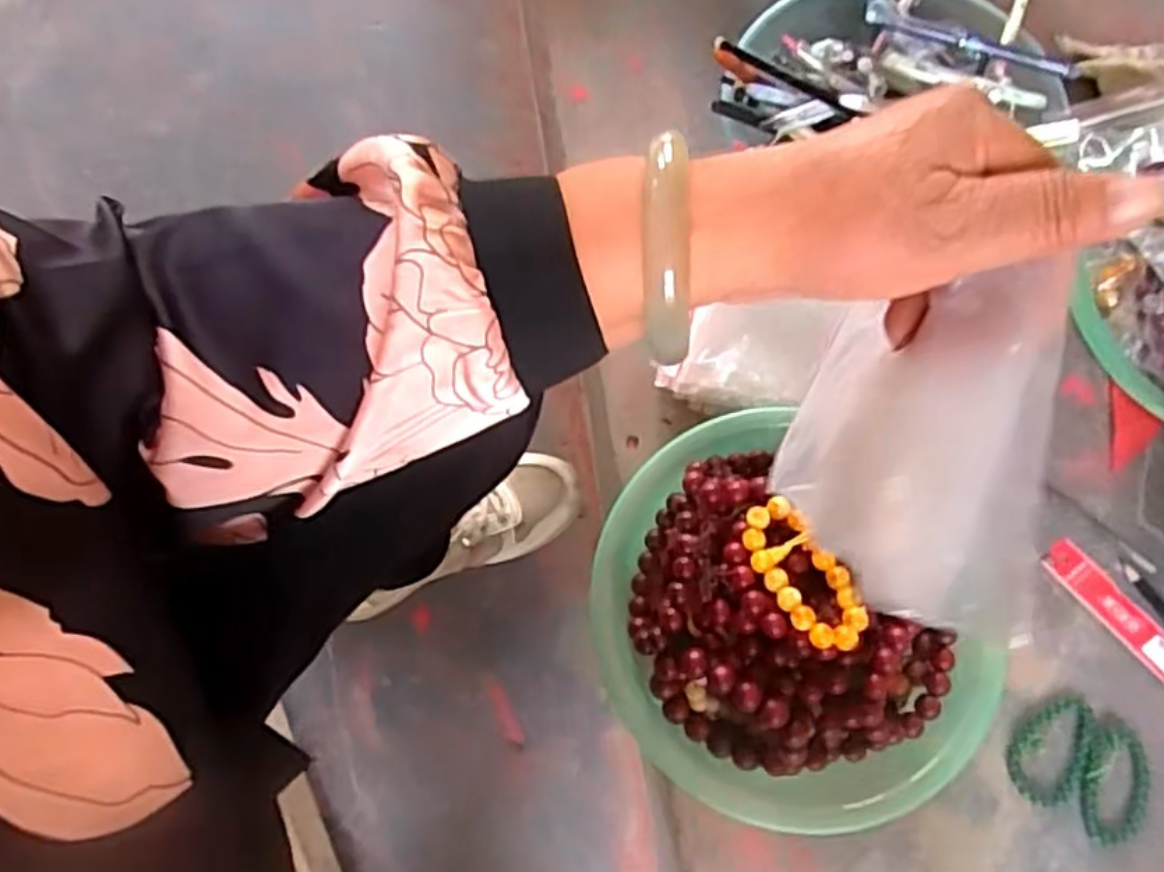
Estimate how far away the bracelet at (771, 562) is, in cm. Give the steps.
Opposite edges: (754, 506), (854, 650)
Actual size ~ 9.8 cm
Size in pixels = sqrt((854 - 754)**2 + (650 - 506)**2) = 175 px
Focal length ~ 860 px
Depth = focal length * actual size / size in pixels = 860 * 9.8 / 175 = 48.2 cm
